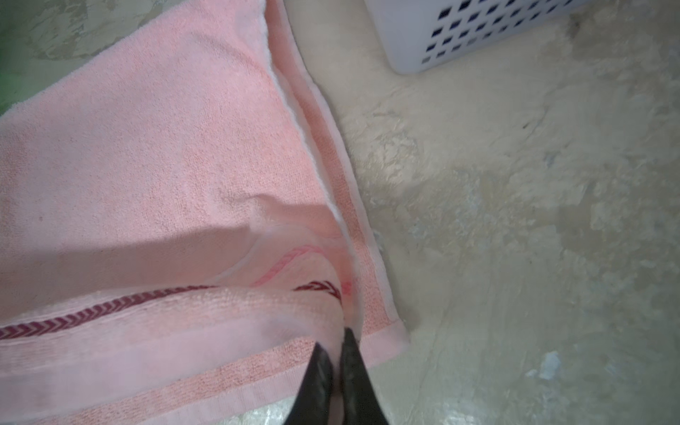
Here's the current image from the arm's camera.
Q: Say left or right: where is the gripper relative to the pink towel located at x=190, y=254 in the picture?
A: Right.
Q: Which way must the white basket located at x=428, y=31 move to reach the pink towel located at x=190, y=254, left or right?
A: Left.
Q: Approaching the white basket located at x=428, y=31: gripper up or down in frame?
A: Up.
